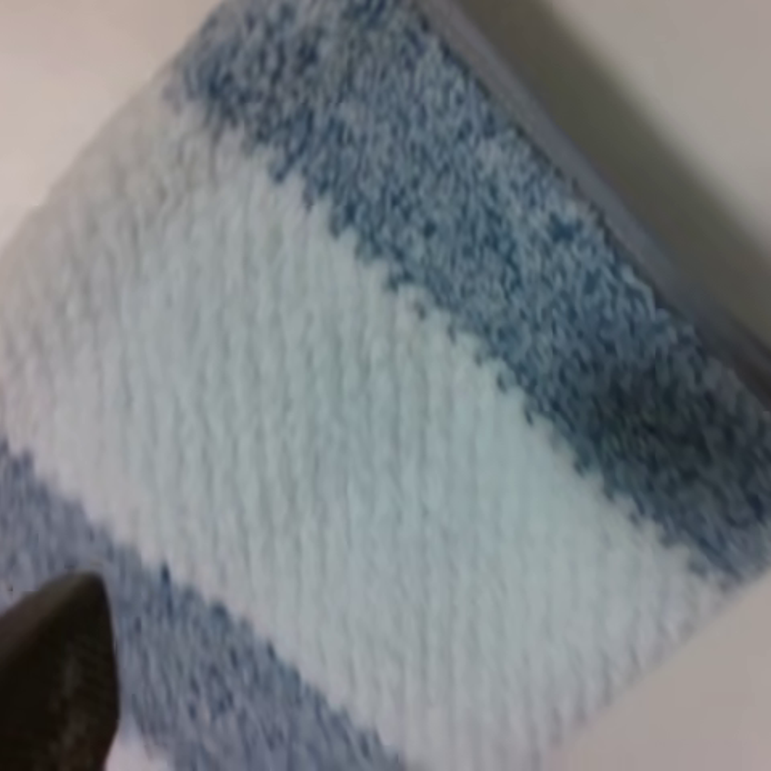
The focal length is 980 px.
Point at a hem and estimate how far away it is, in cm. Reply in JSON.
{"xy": [630, 230], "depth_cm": 20.2}
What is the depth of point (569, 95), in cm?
22.1
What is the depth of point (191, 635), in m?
0.245
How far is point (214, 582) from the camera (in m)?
0.239
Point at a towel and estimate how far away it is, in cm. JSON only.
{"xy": [371, 452], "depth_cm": 22.5}
